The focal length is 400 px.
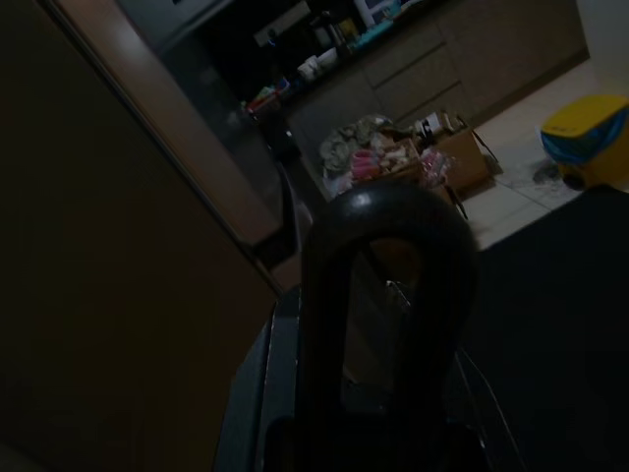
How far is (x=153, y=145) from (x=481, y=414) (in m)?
0.40

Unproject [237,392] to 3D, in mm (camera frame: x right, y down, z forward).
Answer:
(-14, 28, 70)

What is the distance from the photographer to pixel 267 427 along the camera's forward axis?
6.4cm

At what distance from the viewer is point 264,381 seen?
0.231 feet

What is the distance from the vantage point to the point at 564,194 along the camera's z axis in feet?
4.75

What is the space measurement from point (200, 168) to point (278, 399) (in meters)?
0.39

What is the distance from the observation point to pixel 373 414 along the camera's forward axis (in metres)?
0.07

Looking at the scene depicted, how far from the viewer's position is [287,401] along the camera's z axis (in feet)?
0.22

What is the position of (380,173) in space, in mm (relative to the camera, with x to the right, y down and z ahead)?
(227, -228, 1476)

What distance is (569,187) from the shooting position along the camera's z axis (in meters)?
1.46

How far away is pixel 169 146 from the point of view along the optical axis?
40.4 centimetres

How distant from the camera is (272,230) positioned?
466 millimetres

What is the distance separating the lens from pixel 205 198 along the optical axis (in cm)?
43.3

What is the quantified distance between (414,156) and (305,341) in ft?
4.85

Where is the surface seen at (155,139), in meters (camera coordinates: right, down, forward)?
(-0.163, -0.096, 0.398)
